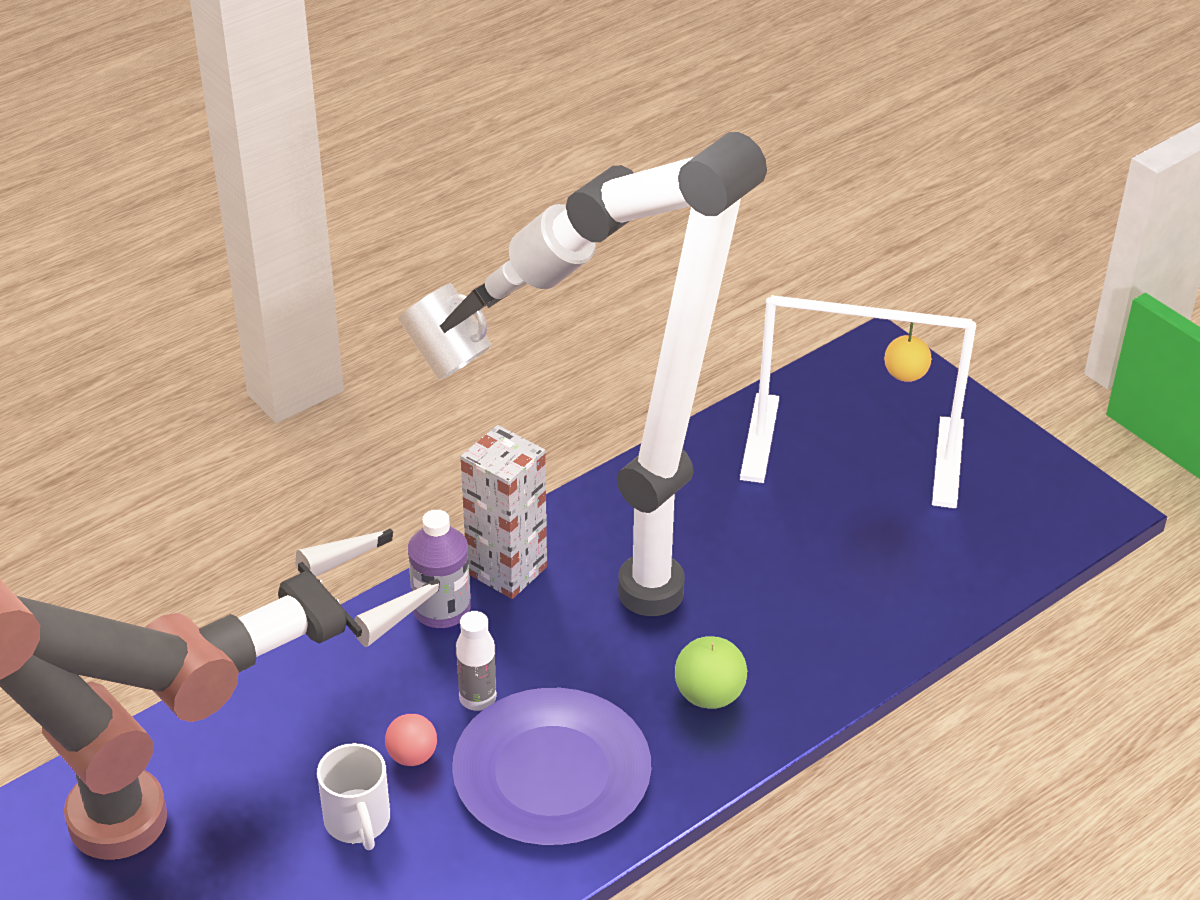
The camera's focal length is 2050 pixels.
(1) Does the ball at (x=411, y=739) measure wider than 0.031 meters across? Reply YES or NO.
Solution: YES
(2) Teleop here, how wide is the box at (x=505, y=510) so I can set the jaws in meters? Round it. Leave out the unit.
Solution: 0.1
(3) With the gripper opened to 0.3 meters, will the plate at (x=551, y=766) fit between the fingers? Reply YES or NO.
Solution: YES
